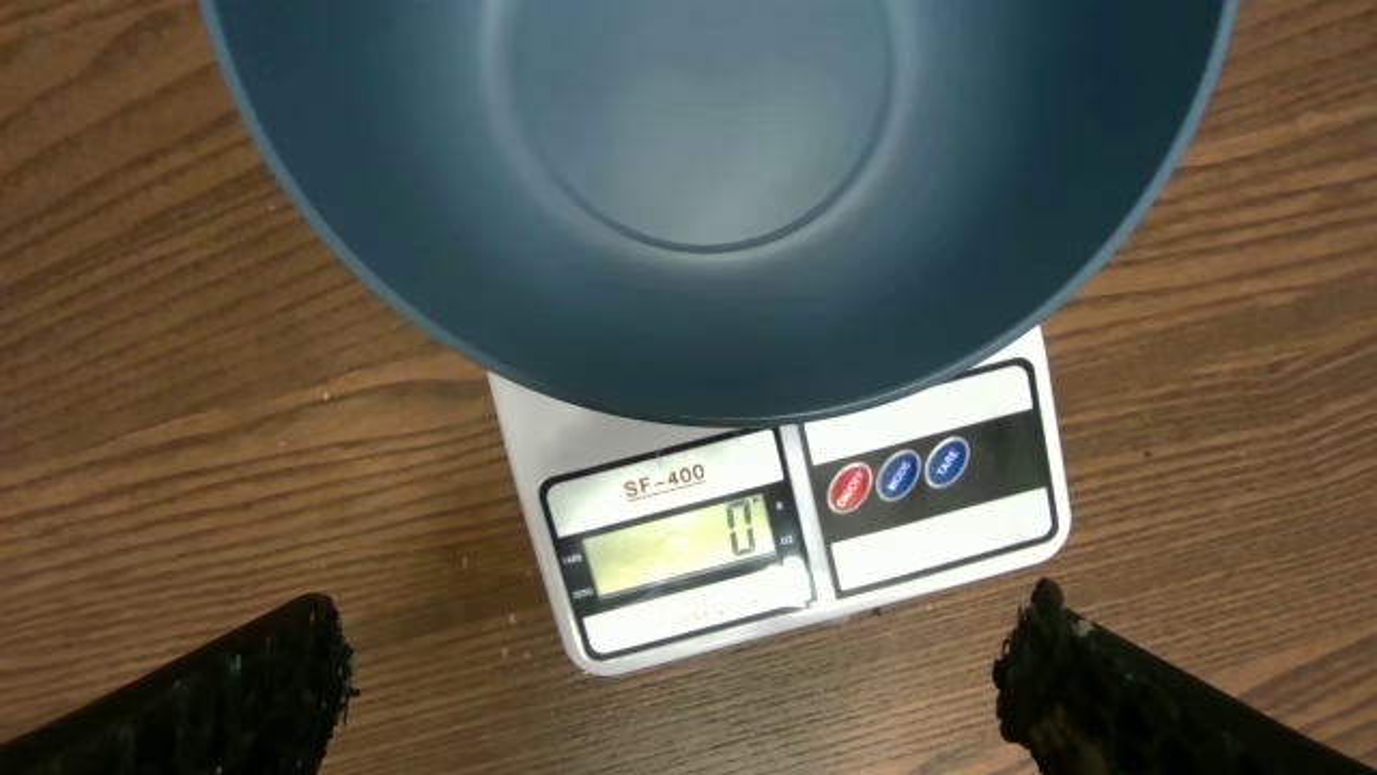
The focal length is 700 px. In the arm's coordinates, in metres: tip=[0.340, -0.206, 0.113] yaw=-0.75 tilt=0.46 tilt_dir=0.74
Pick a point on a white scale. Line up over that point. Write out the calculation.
White scale: at (724, 537)
Where the gripper would land: (672, 512)
Gap right in the picture ≈ 0.015 m
Gap up in the picture ≈ -0.007 m
Picture right, in the arm's axes = (cos(yaw), sin(yaw)) = (cos(-0.75), sin(-0.75)) = (0.732, -0.682)
Picture up, in the arm's axes = (-sin(yaw), cos(yaw)) = (0.682, 0.732)
Move = gap right × picture right + gap up × picture up = 0.015 × (0.732, -0.682) + (-0.007) × (0.682, 0.732) = (0.006, -0.015) m
Target = tip + move = (0.340, -0.206) + (0.006, -0.015) = (0.346, -0.221) m
Distance to move = √(0.006² + (-0.015)²) = 0.016 m
Already lined up (within 0.02 m)? 0.016 < 0.02, so yes
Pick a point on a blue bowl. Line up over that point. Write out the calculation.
Blue bowl: at (724, 207)
Where the gripper would land: (672, 512)
Gap right in the picture ≈ 0.012 m
Gap up in the picture ≈ 0.081 m
Picture right, in the arm's axes = (cos(yaw), sin(yaw)) = (cos(-0.75), sin(-0.75)) = (0.732, -0.682)
Picture up, in the arm's axes = (-sin(yaw), cos(yaw)) = (0.682, 0.732)
Move = gap right × picture right + gap up × picture up = 0.012 × (0.732, -0.682) + 0.081 × (0.682, 0.732) = (0.064, 0.051) m
Target = tip + move = (0.340, -0.206) + (0.064, 0.051) = (0.404, -0.155) m
Distance to move = √(0.064² + 0.051²) = 0.082 m
Already lined up (within 0.02 m)? 0.082 ≥ 0.02, so no
